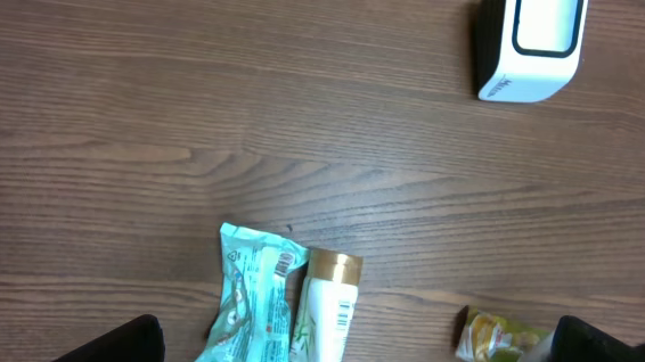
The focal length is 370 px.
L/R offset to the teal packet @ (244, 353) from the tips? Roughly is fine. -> 2 cm left
